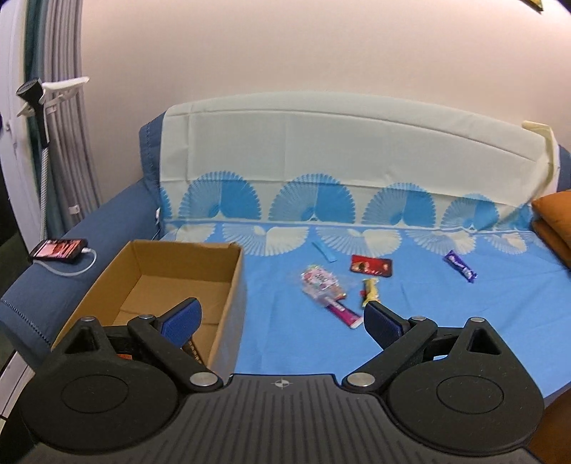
- Tell me the distance from the viewpoint to the purple bar at [460, 270].
- It's about 63 centimeters away.
- From this vantage point, how far off is the point at [182, 26]?
- Close to 71 centimeters.
- Camera-to-pink stick pack at [344, 314] range?
- Close to 54 centimeters.
- I want the one farther from the camera, the yellow bar at [370, 291] or the red flat pack at [371, 266].
- The red flat pack, by depth.
- distance from camera to the thin blue strip at [325, 252]?
- It's 74 centimeters away.
- how far the point at [62, 216] from the red flat pack at [371, 266]
- Estimated: 112 centimeters.
